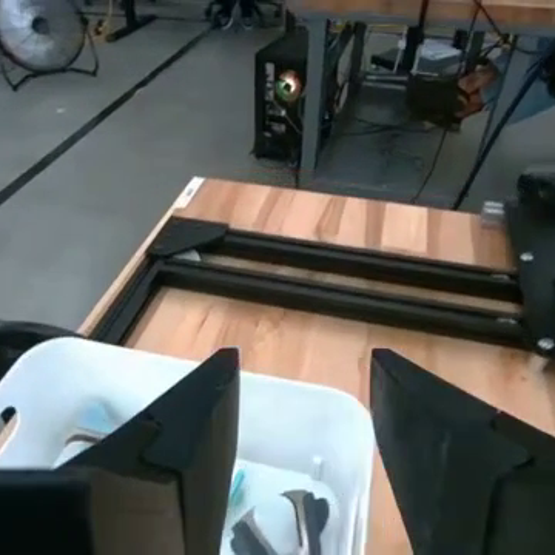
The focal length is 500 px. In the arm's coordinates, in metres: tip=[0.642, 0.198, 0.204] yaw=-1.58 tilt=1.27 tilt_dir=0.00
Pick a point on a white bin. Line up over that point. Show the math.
White bin: at (74, 392)
Going straight down, the gripper lands: below the image
Error right in the image ≈ -0.125 m
Error up in the image ≈ 0.122 m
Image right, in the arm's axes = (cos(yaw), sin(yaw)) = (cos(-1.58), sin(-1.58)) = (-0.009, -1.000)
Image up, in the arm's axes = (-sin(yaw), cos(yaw)) = (1.000, -0.009)
Move = error right × image right + error up × image up = -0.125 × (-0.009, -1.000) + 0.122 × (1.000, -0.009) = (0.123, 0.124) m
Goal = tip + move = (0.642, 0.198) + (0.123, 0.124) = (0.765, 0.322) m
Distance to move = √(0.123² + 0.124²) = 0.175 m
Lined up already (within 0.02 m)? 0.175 ≥ 0.02, so no
